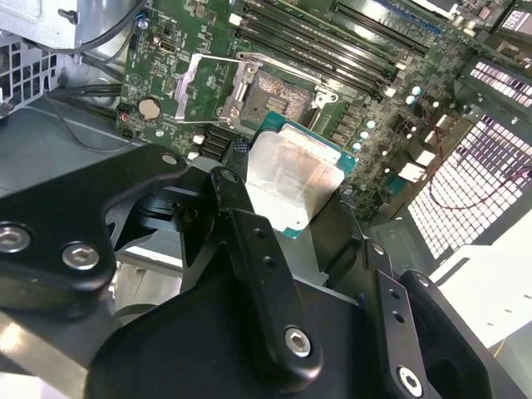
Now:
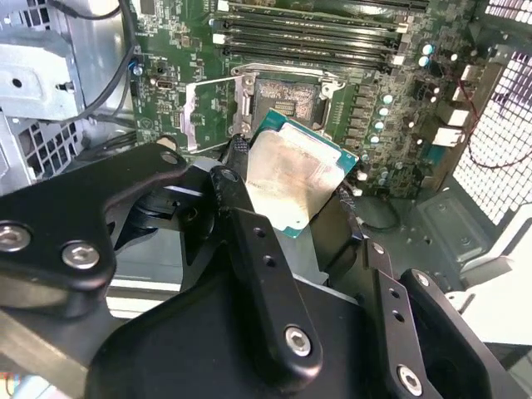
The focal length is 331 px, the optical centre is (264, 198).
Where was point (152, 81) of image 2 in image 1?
[155, 39]
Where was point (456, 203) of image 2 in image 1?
[405, 232]
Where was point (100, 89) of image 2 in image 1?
[100, 30]
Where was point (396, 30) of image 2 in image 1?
[396, 65]
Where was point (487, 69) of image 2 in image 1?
[459, 123]
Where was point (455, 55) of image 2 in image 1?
[437, 103]
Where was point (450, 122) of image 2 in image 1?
[417, 160]
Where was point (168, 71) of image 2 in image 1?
[174, 34]
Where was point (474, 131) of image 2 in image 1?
[435, 173]
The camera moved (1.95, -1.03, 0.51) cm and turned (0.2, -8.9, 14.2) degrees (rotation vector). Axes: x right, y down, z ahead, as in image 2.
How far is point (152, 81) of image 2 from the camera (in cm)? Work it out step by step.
In image 1: (155, 39)
Lens distortion: small
Without the rotation = (155, 39) rotated by (-0.2, 8.9, -14.2) degrees = (176, 72)
Parallax in x = 176 - 152 = 24 px
Pixels from centre = 176 - 264 = -88 px
Depth = (focal length * move right - pixels from centre * move ahead) / parallax = (331 * 1.95 - (-88) * 0.51) / 24 = (645.45 - (-44.88)) / 24 = 690.33 / 24 = 28.8 cm
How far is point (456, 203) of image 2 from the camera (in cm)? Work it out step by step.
In image 1: (405, 232)
Lens distortion: small
Without the rotation = (405, 232) rotated by (-0.2, 8.9, -14.2) degrees = (475, 191)
Parallax in x = 475 - 456 = 19 px
Pixels from centre = 475 - 264 = 211 px
Depth = (focal length * move right - pixels from centre * move ahead) / parallax = (331 * 1.95 - 211 * 0.51) / 19 = (645.45 - 107.61) / 19 = 537.84 / 19 = 28.3 cm
